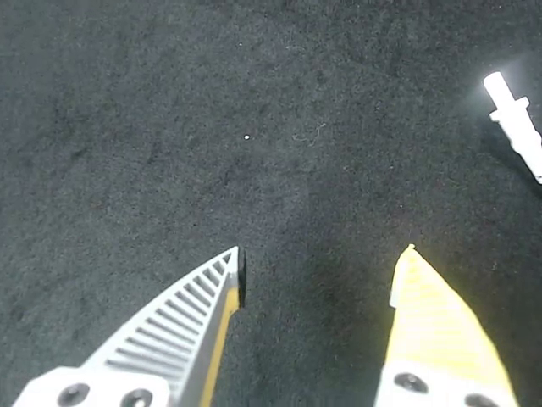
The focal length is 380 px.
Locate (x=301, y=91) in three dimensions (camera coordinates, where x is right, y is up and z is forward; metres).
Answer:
(0.020, 0.053, 0.192)

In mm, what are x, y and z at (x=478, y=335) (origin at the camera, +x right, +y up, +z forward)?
(50, -31, 89)

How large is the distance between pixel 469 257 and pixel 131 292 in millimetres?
152

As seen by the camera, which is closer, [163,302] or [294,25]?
[163,302]

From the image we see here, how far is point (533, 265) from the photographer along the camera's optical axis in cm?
16.8

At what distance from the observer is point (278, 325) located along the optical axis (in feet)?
0.554

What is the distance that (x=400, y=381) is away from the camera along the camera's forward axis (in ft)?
0.250

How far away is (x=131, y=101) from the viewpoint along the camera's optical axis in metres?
0.197

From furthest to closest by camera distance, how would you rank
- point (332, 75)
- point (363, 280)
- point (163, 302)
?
point (332, 75) → point (363, 280) → point (163, 302)

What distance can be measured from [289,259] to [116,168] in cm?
9.5

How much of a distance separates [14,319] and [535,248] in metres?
0.236

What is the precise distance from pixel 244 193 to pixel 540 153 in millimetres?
131

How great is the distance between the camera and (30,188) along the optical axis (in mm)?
190

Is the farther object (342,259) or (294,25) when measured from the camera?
(294,25)

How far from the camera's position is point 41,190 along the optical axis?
190 millimetres

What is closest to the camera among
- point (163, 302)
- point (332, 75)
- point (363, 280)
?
point (163, 302)

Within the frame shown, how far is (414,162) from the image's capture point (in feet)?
0.592

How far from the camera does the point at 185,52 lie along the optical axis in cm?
20.1

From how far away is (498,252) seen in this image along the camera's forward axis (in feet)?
0.558

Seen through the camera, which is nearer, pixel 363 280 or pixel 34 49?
pixel 363 280

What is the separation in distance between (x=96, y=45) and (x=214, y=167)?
0.306 ft

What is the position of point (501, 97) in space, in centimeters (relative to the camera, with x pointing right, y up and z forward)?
(10.3, 4.3, 16.6)

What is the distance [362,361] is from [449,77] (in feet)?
0.455
